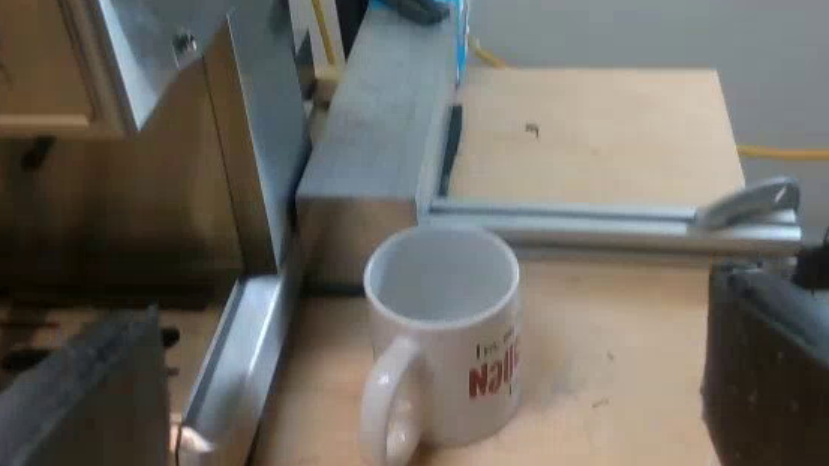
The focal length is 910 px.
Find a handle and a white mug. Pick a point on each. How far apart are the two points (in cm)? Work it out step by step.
Handle: pixel (392, 414), depth ≈ 48.1 cm
White mug: pixel (442, 286), depth ≈ 52.1 cm
Offset in the image plane ≈ 6.6 cm
Depth offset = 52.1 - 48.1 = 4.0 cm
Straight-line distance = √(offset in the image plane² + depth offset²) = √(6.6² + 4.0²) = 7.7 cm
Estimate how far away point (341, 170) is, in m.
0.589
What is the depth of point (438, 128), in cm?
67.2
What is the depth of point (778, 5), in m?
1.181
